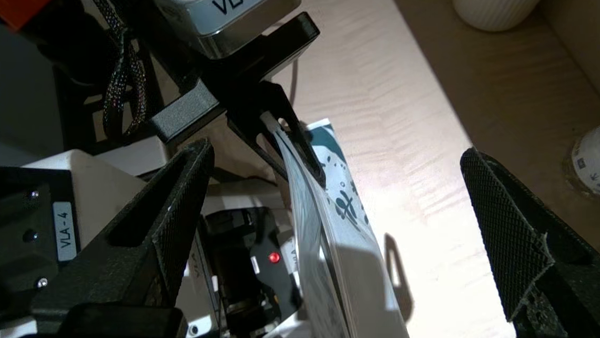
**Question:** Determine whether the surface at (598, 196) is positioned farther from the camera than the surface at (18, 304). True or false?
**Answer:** True

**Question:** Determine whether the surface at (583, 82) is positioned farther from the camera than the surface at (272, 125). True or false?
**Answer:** True

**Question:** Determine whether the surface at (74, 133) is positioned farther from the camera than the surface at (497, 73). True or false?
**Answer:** True

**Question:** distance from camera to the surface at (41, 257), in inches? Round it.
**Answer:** 8

